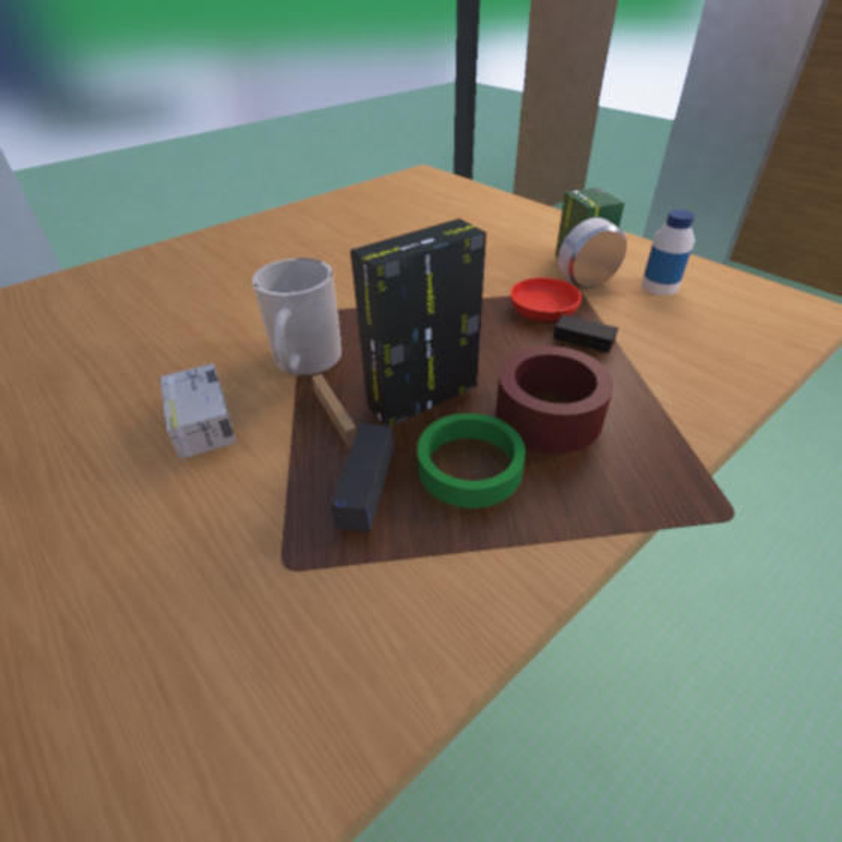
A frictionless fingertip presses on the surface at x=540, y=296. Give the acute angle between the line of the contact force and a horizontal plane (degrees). 88°
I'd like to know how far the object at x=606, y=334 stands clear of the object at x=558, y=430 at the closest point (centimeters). 8.2 cm
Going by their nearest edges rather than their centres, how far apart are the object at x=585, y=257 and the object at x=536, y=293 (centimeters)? 1.0 cm
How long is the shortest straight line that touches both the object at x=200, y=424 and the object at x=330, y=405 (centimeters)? 8.9 cm
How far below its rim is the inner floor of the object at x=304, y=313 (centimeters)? 9.1 cm
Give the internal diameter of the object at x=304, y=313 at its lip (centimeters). 7.4 cm
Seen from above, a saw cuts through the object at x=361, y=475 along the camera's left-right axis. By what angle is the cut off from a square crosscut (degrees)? 10°
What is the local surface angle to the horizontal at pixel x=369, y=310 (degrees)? 90°
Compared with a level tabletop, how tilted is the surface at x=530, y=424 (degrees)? 90°
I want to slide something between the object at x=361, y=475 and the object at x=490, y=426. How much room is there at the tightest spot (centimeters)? 2.6 cm
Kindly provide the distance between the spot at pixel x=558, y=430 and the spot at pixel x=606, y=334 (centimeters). 19.1 cm
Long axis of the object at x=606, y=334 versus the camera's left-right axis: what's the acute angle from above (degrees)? 28°
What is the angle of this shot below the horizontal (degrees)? 42°
